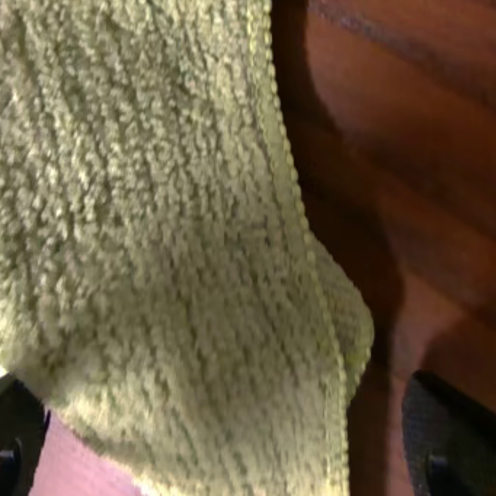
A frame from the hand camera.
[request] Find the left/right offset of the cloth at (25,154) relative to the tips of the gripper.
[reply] left 1.3 inches
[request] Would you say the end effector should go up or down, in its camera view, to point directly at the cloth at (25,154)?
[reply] up
